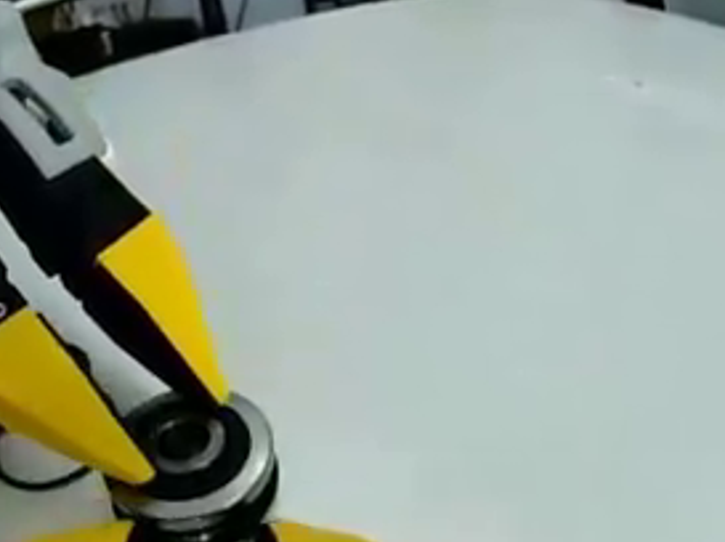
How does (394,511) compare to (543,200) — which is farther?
(543,200)

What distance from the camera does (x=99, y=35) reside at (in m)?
1.849

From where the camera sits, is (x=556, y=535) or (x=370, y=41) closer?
(x=556, y=535)

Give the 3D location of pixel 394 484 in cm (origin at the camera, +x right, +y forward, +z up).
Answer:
(1.0, 13.4, -5.2)

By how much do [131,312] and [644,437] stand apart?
14.1cm

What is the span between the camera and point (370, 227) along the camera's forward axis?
0.230 m

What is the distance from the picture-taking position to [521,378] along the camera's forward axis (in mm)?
161

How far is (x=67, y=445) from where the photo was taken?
102 mm

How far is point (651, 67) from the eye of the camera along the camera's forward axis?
1.350 ft

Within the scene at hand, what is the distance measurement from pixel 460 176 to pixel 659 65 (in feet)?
0.980

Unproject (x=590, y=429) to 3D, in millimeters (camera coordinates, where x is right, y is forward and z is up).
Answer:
(66, 144, -43)

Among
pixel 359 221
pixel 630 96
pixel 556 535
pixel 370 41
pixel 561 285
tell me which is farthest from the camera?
pixel 370 41

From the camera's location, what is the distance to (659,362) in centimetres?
16.2

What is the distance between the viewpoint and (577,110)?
33.3cm

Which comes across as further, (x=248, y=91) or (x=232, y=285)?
(x=248, y=91)

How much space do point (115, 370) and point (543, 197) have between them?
19.0cm

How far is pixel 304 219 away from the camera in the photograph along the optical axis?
0.237 m

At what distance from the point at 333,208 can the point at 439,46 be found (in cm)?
30.3

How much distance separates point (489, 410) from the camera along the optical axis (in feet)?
0.500

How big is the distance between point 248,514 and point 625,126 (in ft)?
0.993

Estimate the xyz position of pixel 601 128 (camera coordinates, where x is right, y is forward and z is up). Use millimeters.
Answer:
(146, 306, 79)

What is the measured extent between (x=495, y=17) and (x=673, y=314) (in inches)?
19.77

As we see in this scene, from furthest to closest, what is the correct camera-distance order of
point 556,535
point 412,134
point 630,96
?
point 630,96
point 412,134
point 556,535
